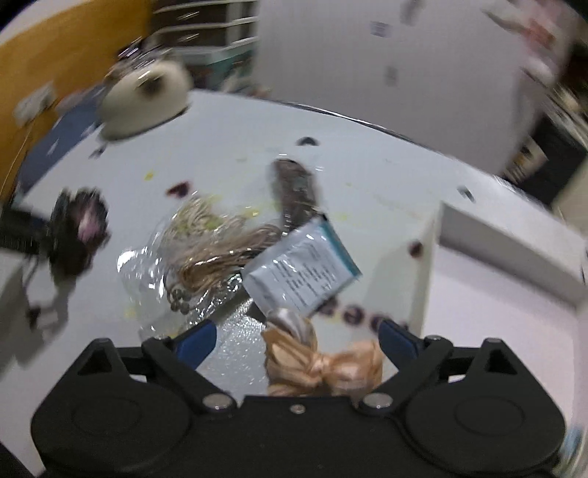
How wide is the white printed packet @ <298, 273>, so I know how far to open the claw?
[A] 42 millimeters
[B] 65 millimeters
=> B
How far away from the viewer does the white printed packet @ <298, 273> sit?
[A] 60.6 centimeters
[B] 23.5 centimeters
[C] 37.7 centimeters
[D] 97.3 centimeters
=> B
